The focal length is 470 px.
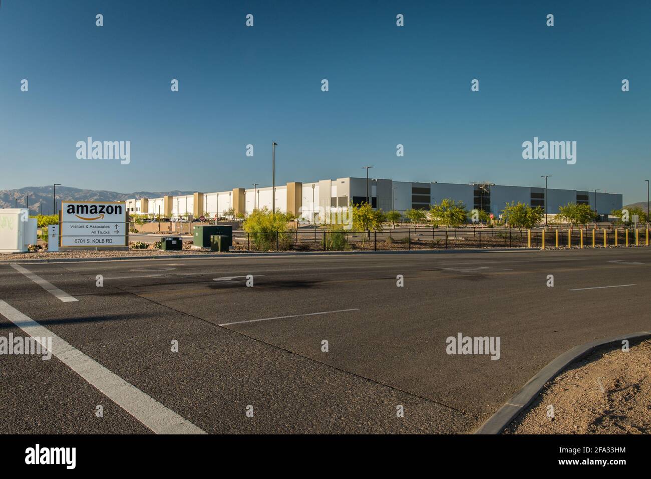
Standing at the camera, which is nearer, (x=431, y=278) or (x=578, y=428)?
(x=578, y=428)

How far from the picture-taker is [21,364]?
5930 mm

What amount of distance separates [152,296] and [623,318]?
33.2 feet

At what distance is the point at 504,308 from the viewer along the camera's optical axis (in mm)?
10117

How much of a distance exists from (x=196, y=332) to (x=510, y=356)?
4.78 m

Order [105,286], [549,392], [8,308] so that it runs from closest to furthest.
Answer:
[549,392]
[8,308]
[105,286]

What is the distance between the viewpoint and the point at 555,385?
5.21m

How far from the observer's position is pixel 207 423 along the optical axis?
4.23 meters

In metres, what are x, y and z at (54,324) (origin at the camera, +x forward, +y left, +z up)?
(8.14, 4.67, -1.46)

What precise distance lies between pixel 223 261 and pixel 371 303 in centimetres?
1282

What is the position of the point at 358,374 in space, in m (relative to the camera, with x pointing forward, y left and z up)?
(5.66, -0.39, -1.61)

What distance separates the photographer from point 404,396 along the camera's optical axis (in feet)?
16.3

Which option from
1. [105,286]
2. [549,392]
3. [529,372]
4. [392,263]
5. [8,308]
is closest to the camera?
[549,392]

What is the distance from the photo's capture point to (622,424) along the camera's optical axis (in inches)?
164

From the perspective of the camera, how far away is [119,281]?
14.0 meters

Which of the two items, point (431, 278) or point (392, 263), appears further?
point (392, 263)

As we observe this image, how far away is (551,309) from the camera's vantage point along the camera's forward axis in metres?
10.1

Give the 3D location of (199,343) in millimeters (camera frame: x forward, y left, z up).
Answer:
(6977, 1866, -1541)

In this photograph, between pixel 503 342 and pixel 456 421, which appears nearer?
pixel 456 421

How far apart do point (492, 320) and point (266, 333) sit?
4.29 meters

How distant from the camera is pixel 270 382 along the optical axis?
532 cm

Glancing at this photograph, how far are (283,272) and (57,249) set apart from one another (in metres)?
14.7

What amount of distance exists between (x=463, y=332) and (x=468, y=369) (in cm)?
193
